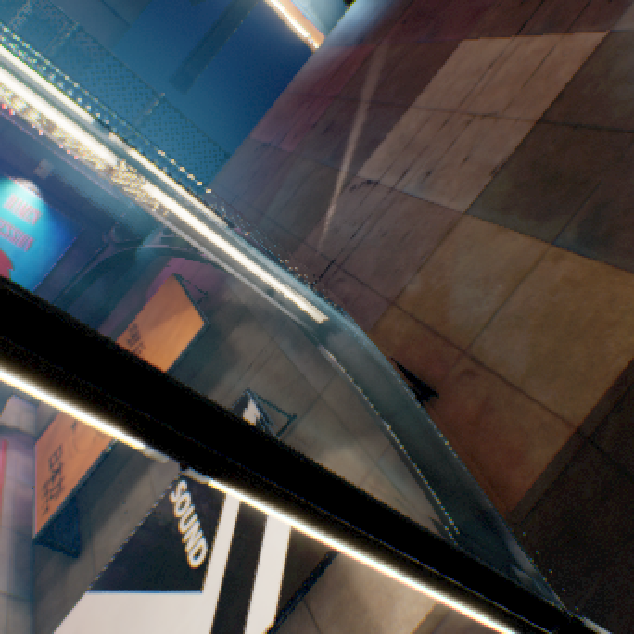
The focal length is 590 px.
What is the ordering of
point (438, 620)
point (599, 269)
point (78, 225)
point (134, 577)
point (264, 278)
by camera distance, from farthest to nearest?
1. point (78, 225)
2. point (134, 577)
3. point (599, 269)
4. point (438, 620)
5. point (264, 278)

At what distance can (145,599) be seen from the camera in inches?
265

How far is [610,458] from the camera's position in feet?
18.7

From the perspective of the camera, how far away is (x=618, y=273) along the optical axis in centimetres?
578

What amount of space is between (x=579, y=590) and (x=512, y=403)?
2.02 meters

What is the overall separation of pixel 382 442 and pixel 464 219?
3.02 metres

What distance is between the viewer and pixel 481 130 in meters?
8.39

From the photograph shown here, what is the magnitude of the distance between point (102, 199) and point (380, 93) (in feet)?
24.1

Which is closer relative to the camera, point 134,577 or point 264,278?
point 264,278

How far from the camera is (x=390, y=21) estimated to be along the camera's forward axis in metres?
12.8

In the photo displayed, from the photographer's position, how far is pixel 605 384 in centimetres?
534

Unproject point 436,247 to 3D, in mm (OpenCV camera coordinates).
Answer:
(1533, -947, 7770)

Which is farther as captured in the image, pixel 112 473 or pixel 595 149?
pixel 112 473

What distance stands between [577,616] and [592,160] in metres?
5.07

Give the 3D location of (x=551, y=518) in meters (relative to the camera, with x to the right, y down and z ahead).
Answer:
(2.07, 1.75, 5.67)

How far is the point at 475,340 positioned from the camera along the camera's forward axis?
21.5 feet

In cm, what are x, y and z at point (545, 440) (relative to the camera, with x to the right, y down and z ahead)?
(198, 103, 546)

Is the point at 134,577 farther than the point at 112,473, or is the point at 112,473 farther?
the point at 112,473

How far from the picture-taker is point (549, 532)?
574cm

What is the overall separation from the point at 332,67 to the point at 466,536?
12360 millimetres

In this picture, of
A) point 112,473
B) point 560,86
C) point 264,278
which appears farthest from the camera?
point 112,473

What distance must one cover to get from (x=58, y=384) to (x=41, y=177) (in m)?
13.4

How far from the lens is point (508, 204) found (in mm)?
7249
